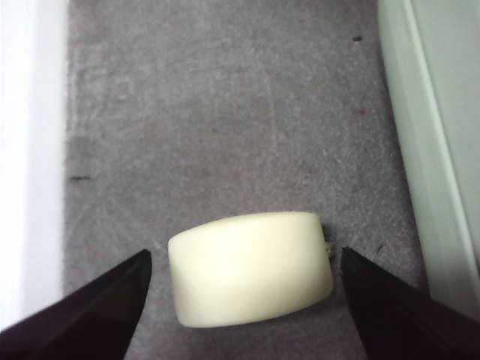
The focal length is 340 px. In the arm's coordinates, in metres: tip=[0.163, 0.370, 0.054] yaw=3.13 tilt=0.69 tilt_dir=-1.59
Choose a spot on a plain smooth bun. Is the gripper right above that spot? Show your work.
Plain smooth bun: pixel (251, 277)
Spot straight below the gripper: (248, 260)
Offset right in the picture ≈ 0.001 m
Offset up in the picture ≈ -0.006 m
Picture right, in the arm's axes = (cos(yaw), sin(yaw)) = (cos(3.13), sin(3.13)) = (-1.000, 0.012)
Picture up, in the arm's axes = (-sin(yaw), cos(yaw)) = (-0.012, -1.000)
Move = offset right × picture right + offset up × picture up = 0.001 × (-1.000, 0.012) + (-0.006) × (-0.012, -1.000) = (-0.001, 0.006) m
Goal = tip + move = (0.163, 0.370) + (-0.001, 0.006) = (0.162, 0.376) m
Distance to move = √((-0.001)² + 0.006²) = 0.006 m
Lined up (within 0.02 m)? 0.006 < 0.02, so yes
